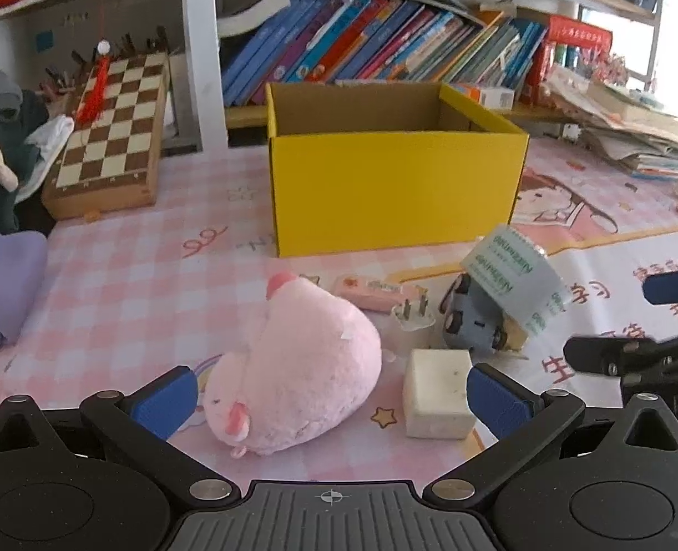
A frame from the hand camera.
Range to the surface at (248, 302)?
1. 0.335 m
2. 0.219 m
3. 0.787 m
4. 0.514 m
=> 1
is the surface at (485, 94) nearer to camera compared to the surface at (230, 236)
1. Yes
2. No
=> 2
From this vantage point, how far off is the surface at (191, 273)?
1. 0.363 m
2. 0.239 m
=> 1
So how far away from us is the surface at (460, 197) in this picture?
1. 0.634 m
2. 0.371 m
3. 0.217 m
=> 2
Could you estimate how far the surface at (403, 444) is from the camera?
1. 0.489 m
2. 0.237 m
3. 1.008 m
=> 2
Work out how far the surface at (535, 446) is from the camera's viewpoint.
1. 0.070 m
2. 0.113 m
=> 1
